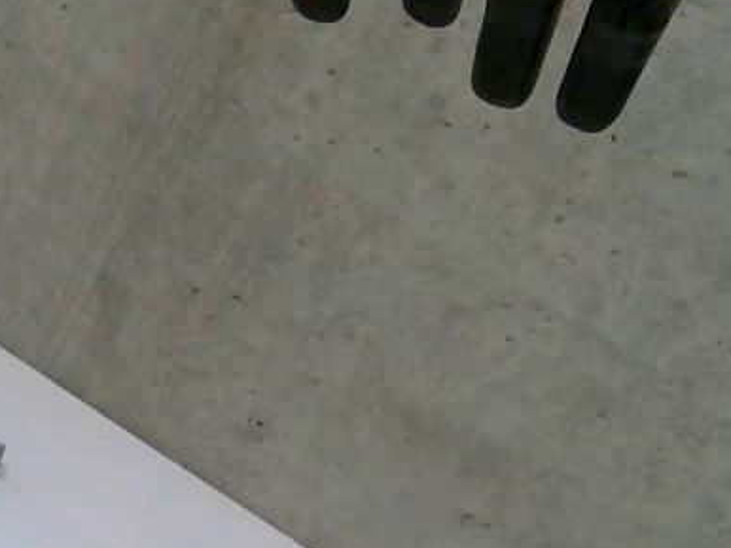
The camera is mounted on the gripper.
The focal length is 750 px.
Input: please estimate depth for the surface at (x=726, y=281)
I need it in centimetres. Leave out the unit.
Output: 62.5
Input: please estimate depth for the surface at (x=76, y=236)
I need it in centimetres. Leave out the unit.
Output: 68.4
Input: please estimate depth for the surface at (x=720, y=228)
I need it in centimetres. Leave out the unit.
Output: 62.2
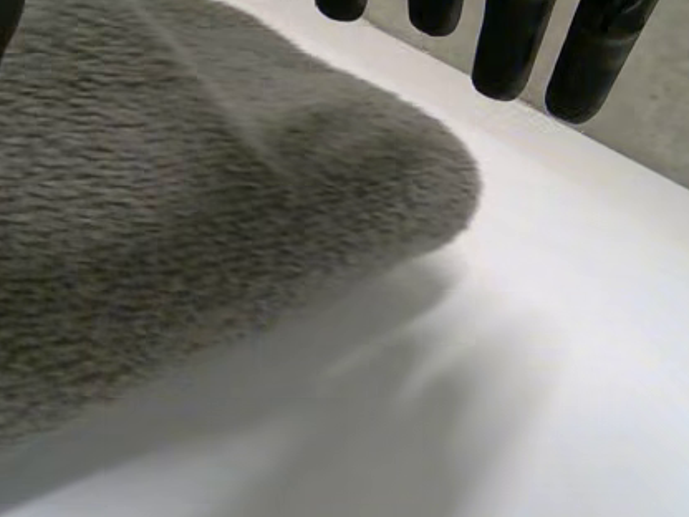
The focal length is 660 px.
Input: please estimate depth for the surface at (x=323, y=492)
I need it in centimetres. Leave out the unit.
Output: 18.9
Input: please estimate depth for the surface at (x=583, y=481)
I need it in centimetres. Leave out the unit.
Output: 23.2
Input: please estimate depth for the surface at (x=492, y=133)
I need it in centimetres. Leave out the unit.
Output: 54.0
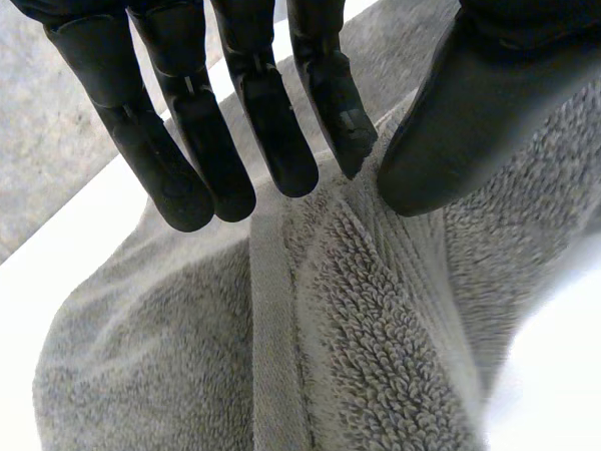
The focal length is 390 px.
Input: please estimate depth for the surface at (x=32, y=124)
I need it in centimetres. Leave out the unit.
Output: 55.1
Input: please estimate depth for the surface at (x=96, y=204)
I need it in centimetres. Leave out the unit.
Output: 52.0
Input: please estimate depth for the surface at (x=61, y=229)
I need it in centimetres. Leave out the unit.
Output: 51.2
